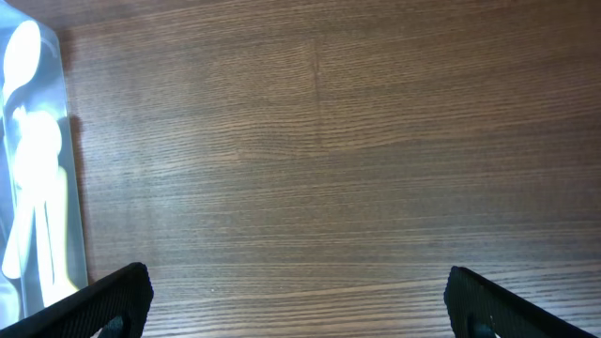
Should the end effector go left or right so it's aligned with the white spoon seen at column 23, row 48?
left
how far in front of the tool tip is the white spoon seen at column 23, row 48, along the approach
about 21.9 centimeters
